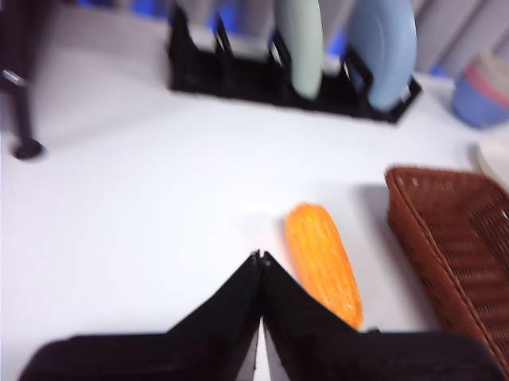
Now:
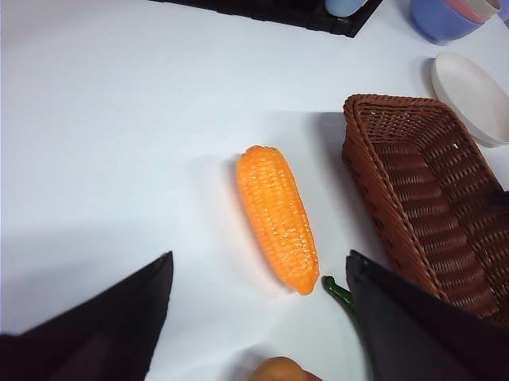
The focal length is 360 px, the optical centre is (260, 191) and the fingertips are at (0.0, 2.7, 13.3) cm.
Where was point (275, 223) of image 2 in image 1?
[319, 267]
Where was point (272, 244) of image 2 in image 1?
[317, 287]
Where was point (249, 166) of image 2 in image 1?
[296, 219]
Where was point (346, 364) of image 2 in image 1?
out of view
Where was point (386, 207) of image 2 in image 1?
[431, 262]
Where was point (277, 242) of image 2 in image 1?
[322, 284]
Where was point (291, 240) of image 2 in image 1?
[335, 283]
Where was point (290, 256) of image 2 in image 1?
[334, 298]
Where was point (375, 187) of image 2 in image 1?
[419, 244]
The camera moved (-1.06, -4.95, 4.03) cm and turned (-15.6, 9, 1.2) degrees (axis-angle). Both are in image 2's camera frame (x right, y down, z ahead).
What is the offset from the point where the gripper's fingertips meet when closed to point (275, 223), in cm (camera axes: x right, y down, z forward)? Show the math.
In image 1: (319, 267)
Lens distortion: small
With the camera's turn undone = (319, 267) rotated by (15.6, -9, -1.2) degrees = (262, 167)
Shift in y = 167 − 223 = -56 px
Pixels from centre = 167 − 191 = -24 px
Depth = (focal length × move down − pixels from centre × move ahead) ÷ shift = (360 × (-4.95) − (-24) × 4.03) ÷ (-56) = (-1782 − (-96.72)) ÷ (-56) = -1685.28 ÷ (-56) = 30.1 cm
Right of the camera = (x − centre x) × depth ÷ focal length = (275 − 260) × 30.1 ÷ 360 = 1.3 cm
Down from the camera = (y − centre y) × depth ÷ focal length = (223 − 191) × 30.1 ÷ 360 = 2.7 cm
From the fingertips = (right, down, depth) − fingertips = (1.3, 2.7, 30.1) − (0.0, 2.7, 13.3) = (1.3, 0.0, 16.8) cm
If I closed now, would that point be between the fingertips? no
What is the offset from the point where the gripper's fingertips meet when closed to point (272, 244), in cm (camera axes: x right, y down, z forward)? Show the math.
In image 1: (317, 287)
Lens distortion: small
With the camera's turn undone = (317, 287) rotated by (15.6, -9, -1.2) degrees = (260, 186)
Shift in y = 186 − 244 = -58 px
Pixels from centre = 186 − 191 = -5 px
Depth = (focal length × move down − pixels from centre × move ahead) ÷ shift = (360 × (-4.95) − (-5) × 4.03) ÷ (-58) = (-1782 − (-20.15)) ÷ (-58) = -1761.85 ÷ (-58) = 30.4 cm
Right of the camera = (x − centre x) × depth ÷ focal length = (272 − 260) × 30.4 ÷ 360 = 1.0 cm
Down from the camera = (y − centre y) × depth ÷ focal length = (244 − 191) × 30.4 ÷ 360 = 4.5 cm
From the fingertips = (right, down, depth) − fingertips = (1.0, 4.5, 30.4) − (0.0, 2.7, 13.3) = (1.0, 1.8, 17.1) cm
If I closed now, would that point be between the fingertips? no
